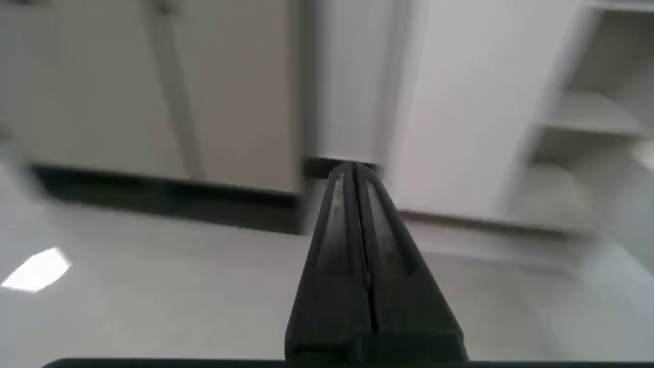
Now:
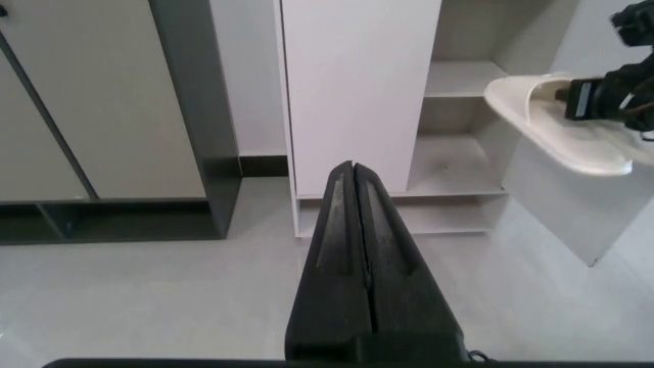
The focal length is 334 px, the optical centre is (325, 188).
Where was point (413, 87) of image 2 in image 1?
[532, 116]
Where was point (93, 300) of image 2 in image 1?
[186, 273]
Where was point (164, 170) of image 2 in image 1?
[268, 163]
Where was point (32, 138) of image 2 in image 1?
[162, 119]
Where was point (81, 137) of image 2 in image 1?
[203, 124]
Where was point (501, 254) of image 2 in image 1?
[588, 296]
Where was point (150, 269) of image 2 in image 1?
[237, 253]
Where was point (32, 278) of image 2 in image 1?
[134, 244]
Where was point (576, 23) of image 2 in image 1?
out of view
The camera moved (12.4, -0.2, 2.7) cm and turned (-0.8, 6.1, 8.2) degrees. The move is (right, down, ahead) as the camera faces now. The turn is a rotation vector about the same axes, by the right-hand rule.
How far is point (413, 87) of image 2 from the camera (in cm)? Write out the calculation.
In image 1: (532, 116)
Lens distortion: small
Corrected for the turn = (532, 116) rotated by (0.8, -6.1, -8.2) degrees = (475, 90)
Disparity in x = 475 − 413 = 62 px
Pixels from centre = 475 − 325 = 150 px
Depth = (focal length × move right − pixels from centre × move ahead) ÷ disparity = (334 × 12.4 − 150 × 2.7) ÷ 62 = (4141.6 − 405) ÷ 62 = 3736.6 ÷ 62 = 60.3 cm
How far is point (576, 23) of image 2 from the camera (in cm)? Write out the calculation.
In image 1: out of view, so can't triangulate
Estimated depth ≈ 55.2 cm
